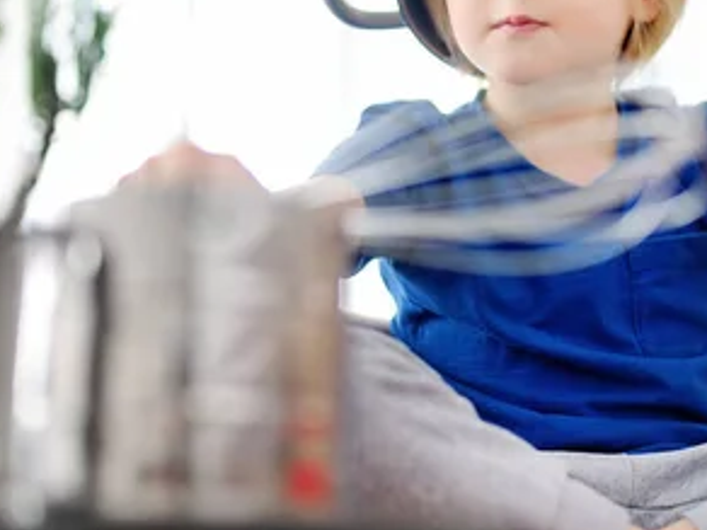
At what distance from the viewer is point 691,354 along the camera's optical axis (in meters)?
0.95

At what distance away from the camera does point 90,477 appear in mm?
406

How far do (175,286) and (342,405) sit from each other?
65mm

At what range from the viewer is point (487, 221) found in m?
0.95

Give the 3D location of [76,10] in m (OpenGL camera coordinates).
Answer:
(-0.34, 0.31, -1.74)

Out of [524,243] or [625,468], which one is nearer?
[625,468]

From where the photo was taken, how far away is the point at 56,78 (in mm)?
1686

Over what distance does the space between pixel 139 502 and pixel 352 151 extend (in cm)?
59

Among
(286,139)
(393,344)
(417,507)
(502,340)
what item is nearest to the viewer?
(417,507)

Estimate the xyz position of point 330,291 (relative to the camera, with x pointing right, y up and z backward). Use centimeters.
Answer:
(-1, -1, -42)

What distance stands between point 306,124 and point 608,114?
218cm

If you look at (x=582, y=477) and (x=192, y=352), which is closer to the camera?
(x=192, y=352)

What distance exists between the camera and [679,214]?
98 centimetres

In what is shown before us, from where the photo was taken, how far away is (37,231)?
43 cm

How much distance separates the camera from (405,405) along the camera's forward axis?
680 millimetres

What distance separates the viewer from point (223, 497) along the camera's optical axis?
0.40 m

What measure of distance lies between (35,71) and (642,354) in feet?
3.17

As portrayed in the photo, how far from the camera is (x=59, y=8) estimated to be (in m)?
1.77

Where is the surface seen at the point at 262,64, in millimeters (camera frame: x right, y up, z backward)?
(-197, 437, -3050)

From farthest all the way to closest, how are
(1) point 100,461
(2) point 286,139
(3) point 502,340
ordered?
1. (2) point 286,139
2. (3) point 502,340
3. (1) point 100,461

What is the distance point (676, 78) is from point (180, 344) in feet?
13.5

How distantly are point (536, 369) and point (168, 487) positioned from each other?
1.81 feet
